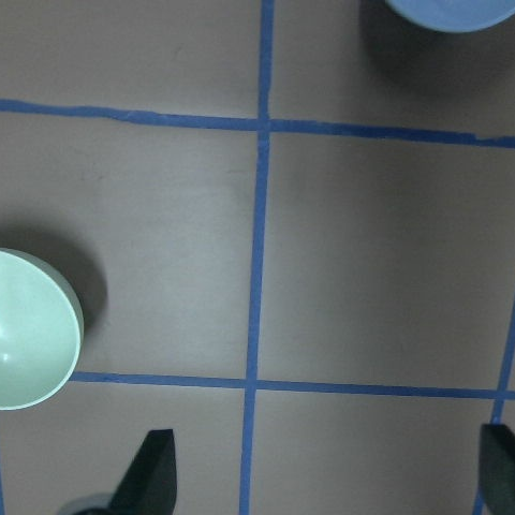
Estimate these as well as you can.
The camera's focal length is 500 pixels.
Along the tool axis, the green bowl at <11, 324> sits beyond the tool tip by 266 millimetres.
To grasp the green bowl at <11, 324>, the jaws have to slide left.
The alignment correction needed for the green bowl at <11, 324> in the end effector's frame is 251 millimetres left and 29 millimetres down.
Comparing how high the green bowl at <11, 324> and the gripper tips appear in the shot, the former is higher.
